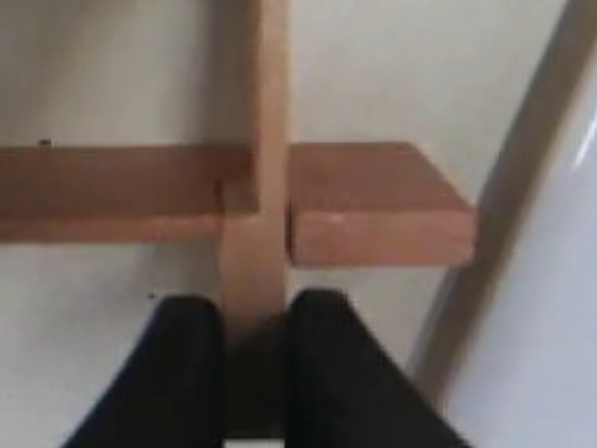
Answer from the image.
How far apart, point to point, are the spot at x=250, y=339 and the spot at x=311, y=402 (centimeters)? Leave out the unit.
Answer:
2.5
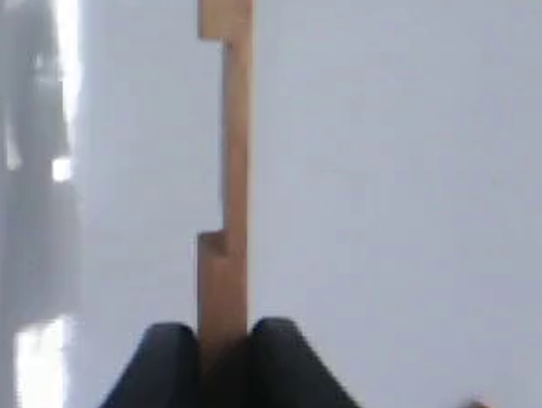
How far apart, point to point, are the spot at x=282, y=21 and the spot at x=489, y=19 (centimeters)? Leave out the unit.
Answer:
6.0
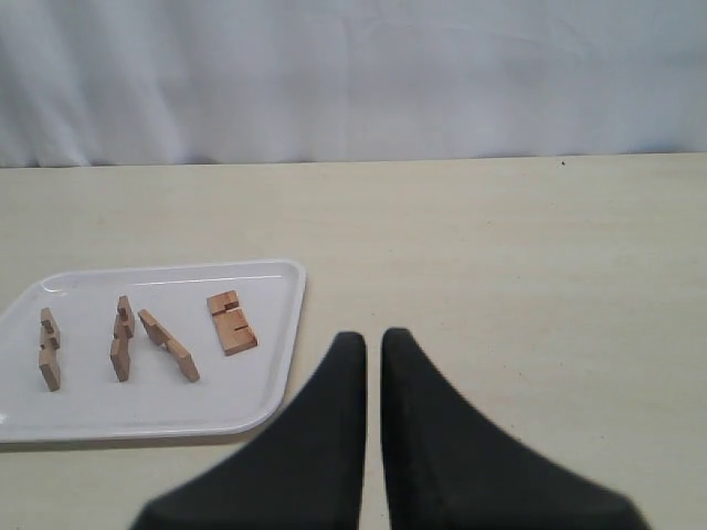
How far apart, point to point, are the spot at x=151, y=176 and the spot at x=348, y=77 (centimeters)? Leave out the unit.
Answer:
28.8
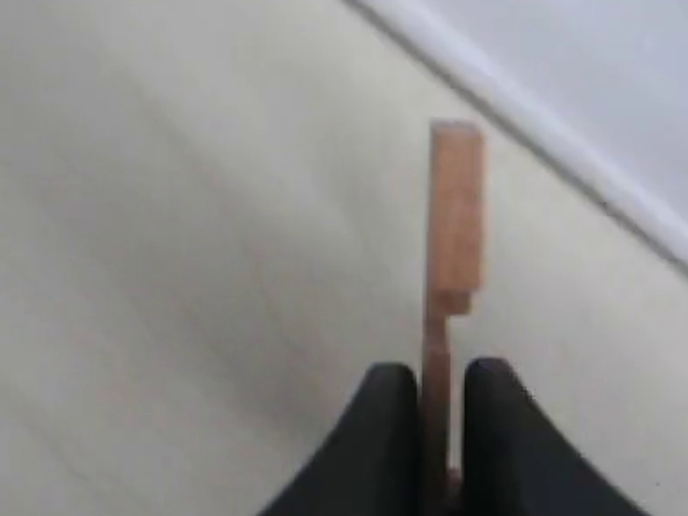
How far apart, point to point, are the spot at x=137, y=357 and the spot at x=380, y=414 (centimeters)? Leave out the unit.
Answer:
8.0
